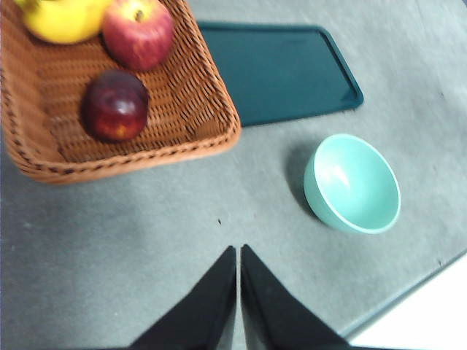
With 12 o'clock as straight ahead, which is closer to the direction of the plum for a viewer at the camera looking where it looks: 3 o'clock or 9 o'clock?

9 o'clock

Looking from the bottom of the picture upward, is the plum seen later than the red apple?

no

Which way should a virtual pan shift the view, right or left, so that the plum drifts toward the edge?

right

